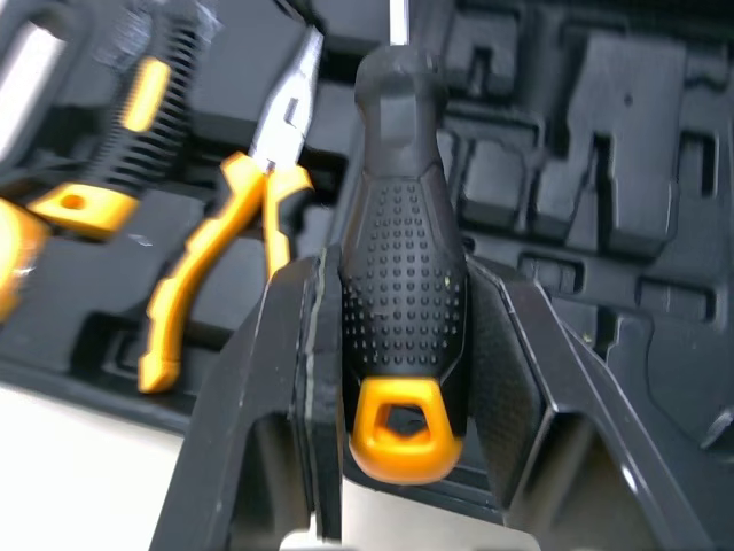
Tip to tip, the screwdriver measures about 3.4 in.
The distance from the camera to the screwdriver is 2.9 in.
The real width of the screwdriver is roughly 0.9 in.
